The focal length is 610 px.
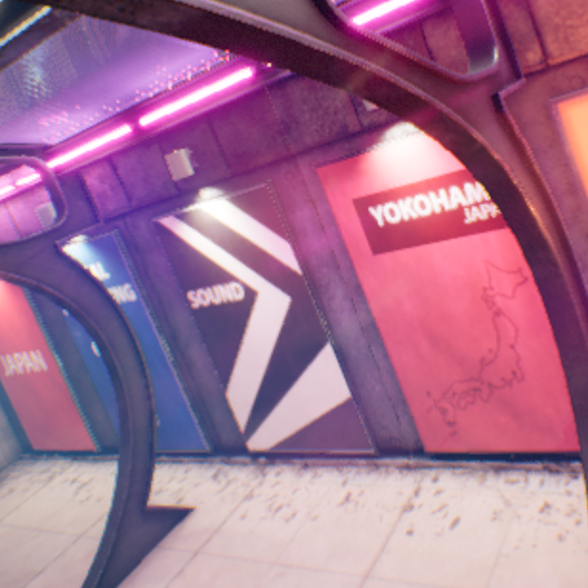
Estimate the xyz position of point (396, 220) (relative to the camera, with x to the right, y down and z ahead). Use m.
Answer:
(1.31, -0.96, 7.62)

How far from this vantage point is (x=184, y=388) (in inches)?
467

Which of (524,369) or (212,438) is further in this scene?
(212,438)

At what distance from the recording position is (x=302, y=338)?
9.50 meters

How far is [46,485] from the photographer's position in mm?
14573

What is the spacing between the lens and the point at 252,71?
6.70m

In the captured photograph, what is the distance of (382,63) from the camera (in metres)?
3.61

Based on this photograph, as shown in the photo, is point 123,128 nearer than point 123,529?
Yes

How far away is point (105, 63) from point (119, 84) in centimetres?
103

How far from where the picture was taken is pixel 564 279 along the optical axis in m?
5.35

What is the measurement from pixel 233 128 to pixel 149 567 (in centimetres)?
647

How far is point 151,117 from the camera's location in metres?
7.94

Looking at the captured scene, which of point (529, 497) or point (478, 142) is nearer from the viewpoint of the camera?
point (478, 142)

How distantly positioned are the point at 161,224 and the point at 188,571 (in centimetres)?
500

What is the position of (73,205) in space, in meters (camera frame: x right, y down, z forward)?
(-3.39, -1.47, 9.91)

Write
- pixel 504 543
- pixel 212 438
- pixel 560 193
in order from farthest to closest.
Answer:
pixel 212 438
pixel 504 543
pixel 560 193

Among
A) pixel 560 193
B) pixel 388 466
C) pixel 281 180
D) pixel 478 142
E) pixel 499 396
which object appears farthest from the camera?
pixel 388 466

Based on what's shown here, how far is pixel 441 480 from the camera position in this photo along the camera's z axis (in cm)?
879

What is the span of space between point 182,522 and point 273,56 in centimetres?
923

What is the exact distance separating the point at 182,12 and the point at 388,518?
24.8 ft

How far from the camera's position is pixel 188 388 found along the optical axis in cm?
1195

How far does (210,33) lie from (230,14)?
168 millimetres

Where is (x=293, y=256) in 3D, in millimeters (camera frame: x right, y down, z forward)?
(20, -591, 8895)
